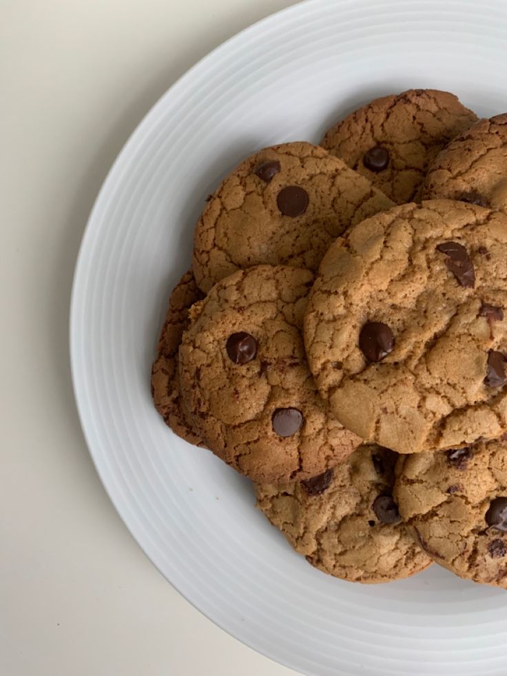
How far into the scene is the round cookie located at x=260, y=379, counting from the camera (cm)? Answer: 29.4 cm.
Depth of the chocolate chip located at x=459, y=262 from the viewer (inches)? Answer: 10.9 in.
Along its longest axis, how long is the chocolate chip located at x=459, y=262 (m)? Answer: 0.017 m.
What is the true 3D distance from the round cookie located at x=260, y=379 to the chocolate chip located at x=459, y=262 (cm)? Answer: 7.8 cm.
